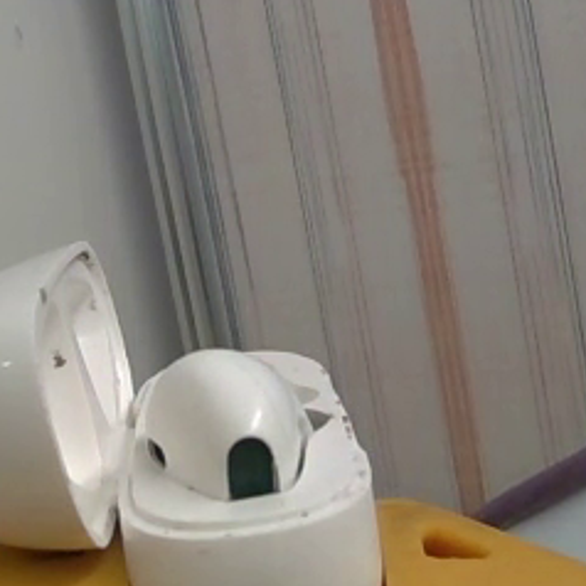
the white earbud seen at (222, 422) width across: 0.5 inches
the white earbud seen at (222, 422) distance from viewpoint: 2.9 inches
